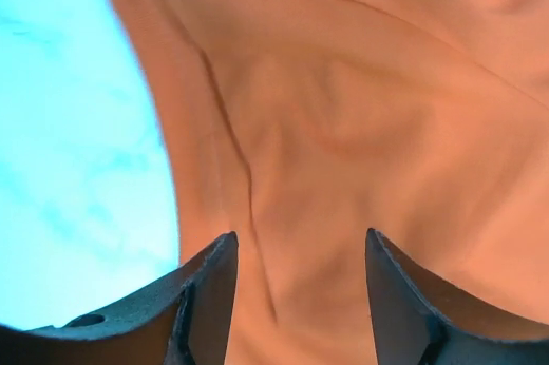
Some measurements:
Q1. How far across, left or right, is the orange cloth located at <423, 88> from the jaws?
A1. Right: 57 millimeters

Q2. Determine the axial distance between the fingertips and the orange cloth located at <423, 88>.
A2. Approximately 77 millimeters

